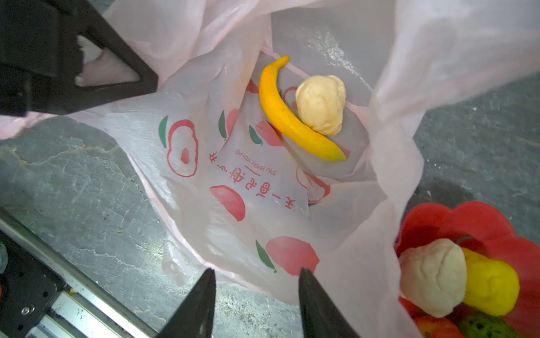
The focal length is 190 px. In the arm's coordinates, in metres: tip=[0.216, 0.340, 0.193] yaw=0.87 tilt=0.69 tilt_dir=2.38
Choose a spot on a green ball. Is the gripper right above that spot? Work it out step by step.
Green ball: pixel (481, 325)
Where the gripper would land: (250, 235)
Offset right in the picture ≈ 0.282 m
Offset up in the picture ≈ -0.098 m
Picture right, in the arm's axes = (cos(yaw), sin(yaw)) = (cos(0.87), sin(0.87)) = (0.645, 0.764)
Picture up, in the arm's axes = (-sin(yaw), cos(yaw)) = (-0.764, 0.645)
Move = offset right * picture right + offset up * picture up = 0.282 * (0.645, 0.764) + (-0.098) * (-0.764, 0.645) = (0.257, 0.152) m
Target = tip + move = (0.216, 0.340) + (0.257, 0.152) = (0.473, 0.492) m
Distance to move = sqrt(0.257^2 + 0.152^2) = 0.299 m
Lined up (within 0.02 m)? 0.299 >= 0.02, so no
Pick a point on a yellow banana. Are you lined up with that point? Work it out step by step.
Yellow banana: pixel (308, 139)
Where the gripper would land: (250, 235)
Offset right in the picture ≈ 0.085 m
Offset up in the picture ≈ 0.129 m
Picture right, in the arm's axes = (cos(yaw), sin(yaw)) = (cos(0.87), sin(0.87)) = (0.645, 0.764)
Picture up, in the arm's axes = (-sin(yaw), cos(yaw)) = (-0.764, 0.645)
Move = offset right * picture right + offset up * picture up = 0.085 * (0.645, 0.764) + 0.129 * (-0.764, 0.645) = (-0.044, 0.148) m
Target = tip + move = (0.216, 0.340) + (-0.044, 0.148) = (0.172, 0.488) m
Distance to move = sqrt((-0.044)^2 + 0.148^2) = 0.154 m
Lined up (within 0.02 m)? 0.154 >= 0.02, so no
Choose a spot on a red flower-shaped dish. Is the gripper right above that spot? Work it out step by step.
Red flower-shaped dish: pixel (432, 222)
Where the gripper would land: (250, 235)
Offset right in the picture ≈ 0.251 m
Offset up in the picture ≈ 0.016 m
Picture right, in the arm's axes = (cos(yaw), sin(yaw)) = (cos(0.87), sin(0.87)) = (0.645, 0.764)
Picture up, in the arm's axes = (-sin(yaw), cos(yaw)) = (-0.764, 0.645)
Move = offset right * picture right + offset up * picture up = 0.251 * (0.645, 0.764) + 0.016 * (-0.764, 0.645) = (0.150, 0.202) m
Target = tip + move = (0.216, 0.340) + (0.150, 0.202) = (0.366, 0.542) m
Distance to move = sqrt(0.150^2 + 0.202^2) = 0.252 m
Lined up (within 0.02 m)? 0.252 >= 0.02, so no
